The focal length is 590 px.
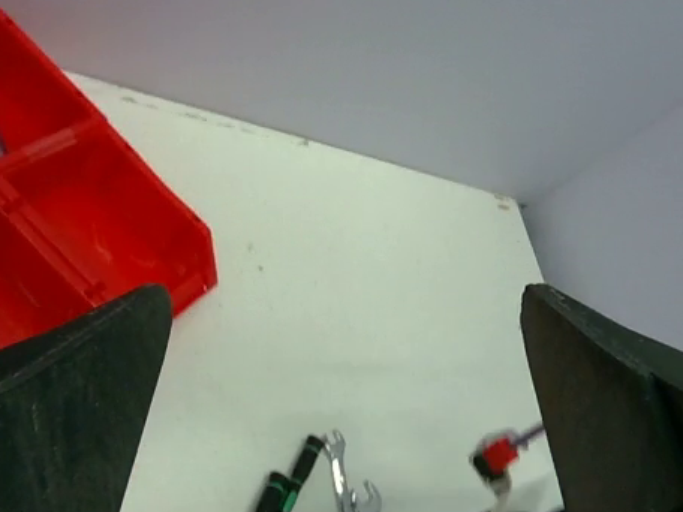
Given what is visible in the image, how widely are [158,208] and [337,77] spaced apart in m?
0.282

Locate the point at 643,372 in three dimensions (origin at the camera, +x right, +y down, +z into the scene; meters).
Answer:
(0.045, 0.017, 0.085)

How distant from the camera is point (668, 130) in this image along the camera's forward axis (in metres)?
0.874

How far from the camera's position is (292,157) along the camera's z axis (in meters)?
0.738

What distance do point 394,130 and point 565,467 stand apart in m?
0.717

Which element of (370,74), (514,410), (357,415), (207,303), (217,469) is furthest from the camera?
(514,410)

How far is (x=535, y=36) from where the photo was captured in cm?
68.3

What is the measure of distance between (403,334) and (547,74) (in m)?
0.387

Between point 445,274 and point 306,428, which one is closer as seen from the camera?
point 306,428

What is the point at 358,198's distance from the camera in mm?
774

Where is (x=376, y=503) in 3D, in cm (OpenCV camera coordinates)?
(3.5, 24.6, 58.8)

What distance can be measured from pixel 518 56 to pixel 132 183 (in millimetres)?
480

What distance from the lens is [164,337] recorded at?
15.0cm

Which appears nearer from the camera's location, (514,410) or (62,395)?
(62,395)

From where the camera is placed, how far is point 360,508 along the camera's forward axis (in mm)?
575

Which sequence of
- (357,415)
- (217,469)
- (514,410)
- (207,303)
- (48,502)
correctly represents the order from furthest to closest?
(514,410) > (357,415) > (207,303) > (217,469) > (48,502)

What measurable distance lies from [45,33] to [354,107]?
0.353 meters

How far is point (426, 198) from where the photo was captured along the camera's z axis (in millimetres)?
860

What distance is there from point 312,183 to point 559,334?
632 mm

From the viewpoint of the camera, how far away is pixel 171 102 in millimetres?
670

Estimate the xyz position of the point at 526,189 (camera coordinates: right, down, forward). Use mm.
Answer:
(324, -117, 1005)

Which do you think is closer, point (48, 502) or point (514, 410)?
point (48, 502)

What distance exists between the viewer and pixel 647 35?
2.314ft
